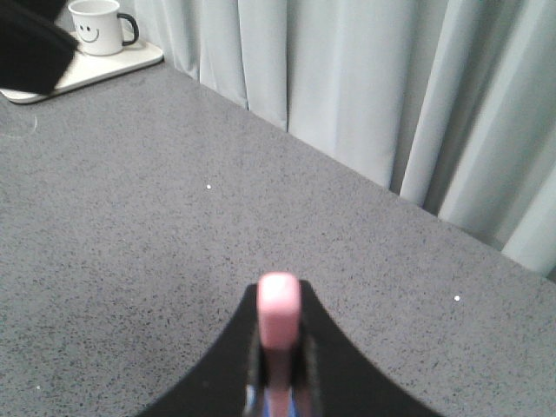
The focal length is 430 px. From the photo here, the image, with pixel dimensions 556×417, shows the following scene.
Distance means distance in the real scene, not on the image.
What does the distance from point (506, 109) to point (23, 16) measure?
458 millimetres

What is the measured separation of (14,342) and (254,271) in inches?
9.56

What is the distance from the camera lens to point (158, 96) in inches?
30.40

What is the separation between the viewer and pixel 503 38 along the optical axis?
453 millimetres

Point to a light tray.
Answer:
(104, 69)

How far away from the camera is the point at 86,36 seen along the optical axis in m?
0.84

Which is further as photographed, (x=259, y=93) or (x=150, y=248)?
(x=259, y=93)

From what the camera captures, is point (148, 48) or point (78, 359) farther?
point (148, 48)

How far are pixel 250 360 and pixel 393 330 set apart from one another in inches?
15.48

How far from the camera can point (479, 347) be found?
16.74 inches

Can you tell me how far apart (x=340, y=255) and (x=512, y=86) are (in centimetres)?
25.4

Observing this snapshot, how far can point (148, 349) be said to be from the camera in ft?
1.34

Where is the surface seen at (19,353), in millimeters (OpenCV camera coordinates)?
(-239, 144, 402)

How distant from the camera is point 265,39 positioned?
2.040 feet

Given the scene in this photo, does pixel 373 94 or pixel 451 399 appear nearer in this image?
pixel 451 399

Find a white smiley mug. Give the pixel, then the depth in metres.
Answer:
[100,26], 0.833 metres

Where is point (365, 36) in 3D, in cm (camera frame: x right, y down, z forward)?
(10.6, -19.3, 51.0)

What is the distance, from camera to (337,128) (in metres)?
0.62

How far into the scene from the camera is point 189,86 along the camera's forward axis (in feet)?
2.64
